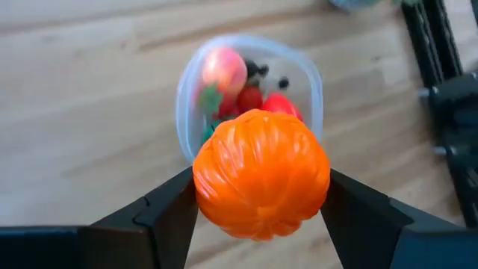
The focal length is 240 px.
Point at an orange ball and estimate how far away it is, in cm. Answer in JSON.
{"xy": [261, 173], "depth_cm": 7.7}
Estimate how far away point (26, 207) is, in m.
0.24
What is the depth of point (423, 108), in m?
0.43
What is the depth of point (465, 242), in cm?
4.4
